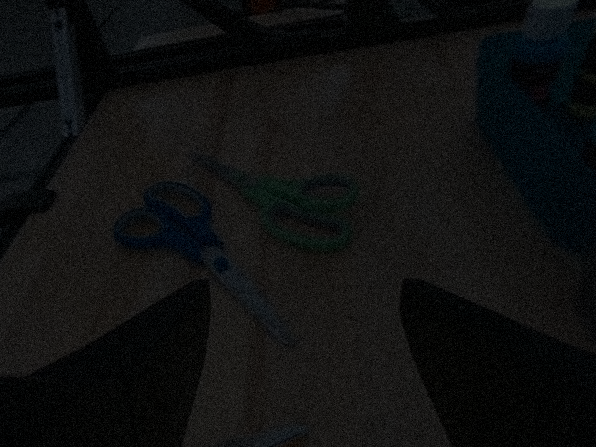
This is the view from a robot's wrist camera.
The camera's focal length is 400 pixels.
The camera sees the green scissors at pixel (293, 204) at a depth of 31 centimeters.
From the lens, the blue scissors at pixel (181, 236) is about 30 centimeters away.
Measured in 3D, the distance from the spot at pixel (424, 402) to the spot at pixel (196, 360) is 16 centimeters.
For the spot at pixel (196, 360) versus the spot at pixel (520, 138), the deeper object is the spot at pixel (520, 138).
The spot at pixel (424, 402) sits 21 centimeters from the camera.
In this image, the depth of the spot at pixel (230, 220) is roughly 32 centimeters.
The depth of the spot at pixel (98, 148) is 43 centimeters.
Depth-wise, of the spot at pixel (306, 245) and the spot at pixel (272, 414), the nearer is the spot at pixel (272, 414).
